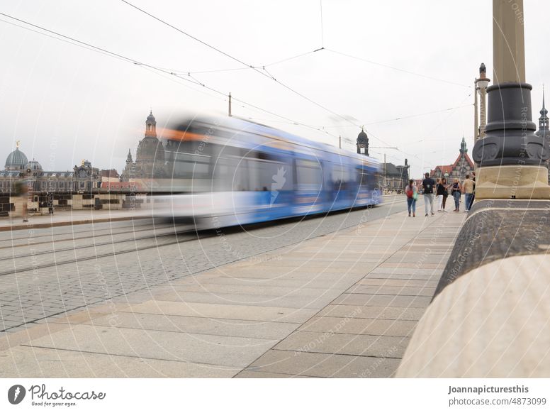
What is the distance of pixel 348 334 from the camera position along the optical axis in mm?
3849

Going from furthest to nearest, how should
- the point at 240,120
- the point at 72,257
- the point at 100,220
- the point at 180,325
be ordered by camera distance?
the point at 100,220
the point at 240,120
the point at 72,257
the point at 180,325

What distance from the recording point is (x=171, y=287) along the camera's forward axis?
6.20 m

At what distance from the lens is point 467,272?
1409 mm

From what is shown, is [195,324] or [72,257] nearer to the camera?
[195,324]

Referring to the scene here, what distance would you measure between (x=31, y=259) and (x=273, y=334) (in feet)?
22.6

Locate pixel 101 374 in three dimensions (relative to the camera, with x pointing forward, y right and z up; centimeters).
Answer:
(305, -105, -102)

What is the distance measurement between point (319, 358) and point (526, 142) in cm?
415

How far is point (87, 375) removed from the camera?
3044mm

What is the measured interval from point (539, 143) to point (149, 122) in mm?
8610

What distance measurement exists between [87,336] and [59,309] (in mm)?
1421

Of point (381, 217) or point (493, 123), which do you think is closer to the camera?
point (493, 123)

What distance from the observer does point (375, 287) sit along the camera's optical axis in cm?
583

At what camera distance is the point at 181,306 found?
5.00 m

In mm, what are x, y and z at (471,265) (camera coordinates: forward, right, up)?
(1455, 570, -171)

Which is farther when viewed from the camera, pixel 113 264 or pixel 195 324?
pixel 113 264

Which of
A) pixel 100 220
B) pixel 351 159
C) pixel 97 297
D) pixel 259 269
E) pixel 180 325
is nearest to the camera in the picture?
pixel 180 325

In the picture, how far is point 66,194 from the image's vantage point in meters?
28.9

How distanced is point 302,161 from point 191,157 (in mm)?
6823

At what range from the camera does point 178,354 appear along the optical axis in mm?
3433

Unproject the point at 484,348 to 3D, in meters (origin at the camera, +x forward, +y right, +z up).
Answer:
(1.03, 0.43, -0.29)

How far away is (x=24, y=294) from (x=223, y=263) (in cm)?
312

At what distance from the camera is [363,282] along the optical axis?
20.4 ft
